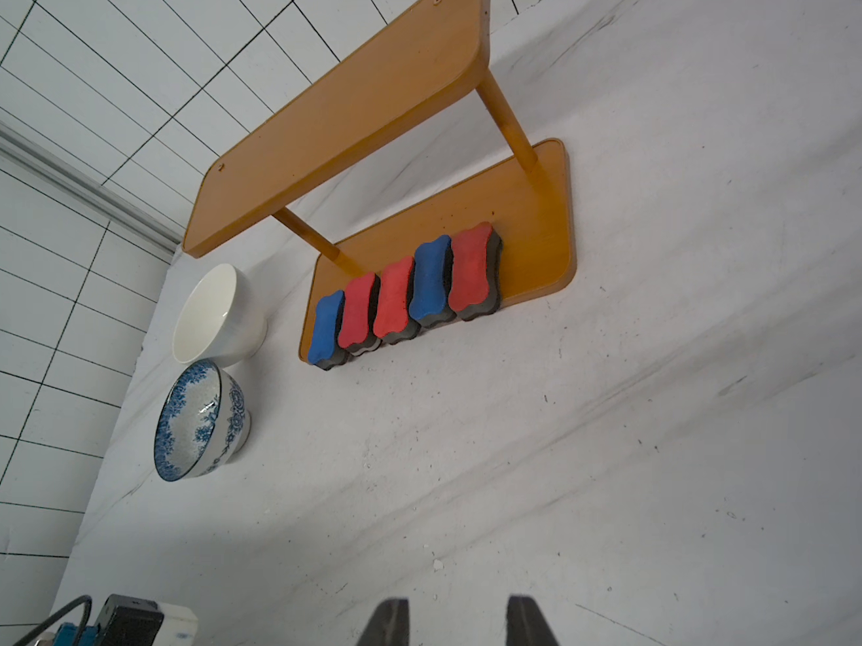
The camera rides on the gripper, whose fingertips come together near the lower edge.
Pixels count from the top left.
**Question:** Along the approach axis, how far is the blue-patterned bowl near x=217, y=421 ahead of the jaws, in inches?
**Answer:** 11.5 in

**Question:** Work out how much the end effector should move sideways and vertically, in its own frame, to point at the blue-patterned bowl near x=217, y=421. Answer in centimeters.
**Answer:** left by 23.0 cm, down by 14.0 cm

